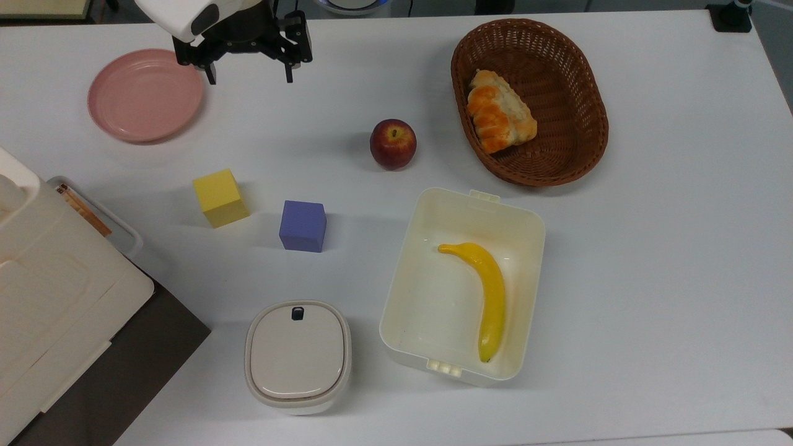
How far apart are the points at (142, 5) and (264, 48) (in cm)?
14.9
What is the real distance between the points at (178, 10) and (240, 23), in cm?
7.5
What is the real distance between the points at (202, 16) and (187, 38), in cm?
2.4
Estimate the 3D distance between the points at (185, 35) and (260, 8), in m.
0.089
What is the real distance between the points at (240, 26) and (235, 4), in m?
0.047
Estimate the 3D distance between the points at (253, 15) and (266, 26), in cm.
3.2
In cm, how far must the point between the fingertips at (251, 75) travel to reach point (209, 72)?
5.3
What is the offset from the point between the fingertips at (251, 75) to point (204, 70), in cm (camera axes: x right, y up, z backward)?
-4.8, -0.2, 3.1
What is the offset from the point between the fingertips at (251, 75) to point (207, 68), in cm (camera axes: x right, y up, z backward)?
-4.0, -0.3, 4.3
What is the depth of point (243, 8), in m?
0.538
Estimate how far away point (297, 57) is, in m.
0.657
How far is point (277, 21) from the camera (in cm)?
60.8
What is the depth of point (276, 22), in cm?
60.7
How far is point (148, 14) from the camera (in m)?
0.492
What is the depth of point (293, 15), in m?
0.609
